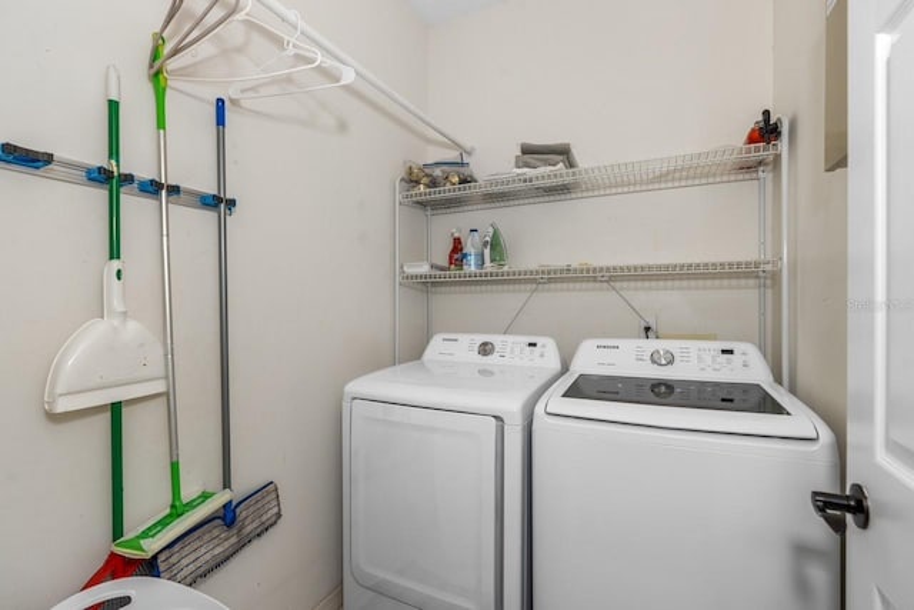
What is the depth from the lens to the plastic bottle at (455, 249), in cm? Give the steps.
Opposite edges: (456, 229), (455, 269)
Physical size parallel to the image plane ≈ 21.4 cm
Size in pixels = √((456 - 455)² + (269 - 229)²) = 40 px
Focal length ≈ 410 px
Depth = focal length × physical size / size in pixels = 410 × 21.4 / 40 = 219.3 cm
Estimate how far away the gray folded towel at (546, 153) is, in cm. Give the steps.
Opposite edges: (520, 155), (574, 155)
Physical size parallel to the image plane ≈ 24.7 cm
Size in pixels = 574 - 520 = 54 px
Depth = focal length × physical size / size in pixels = 410 × 24.7 / 54 = 187.5 cm
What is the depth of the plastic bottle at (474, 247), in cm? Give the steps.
Opposite edges: (473, 228), (472, 270)
Physical size parallel to the image plane ≈ 21.5 cm
Size in pixels = √((473 - 472)² + (270 - 228)²) = 42 px
Depth = focal length × physical size / size in pixels = 410 × 21.5 / 42 = 209.9 cm
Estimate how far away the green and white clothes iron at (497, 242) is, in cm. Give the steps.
Opposite edges: (494, 222), (494, 267)
Physical size parallel to the image plane ≈ 22.8 cm
Size in pixels = 267 - 222 = 45 px
Depth = focal length × physical size / size in pixels = 410 × 22.8 / 45 = 207.7 cm
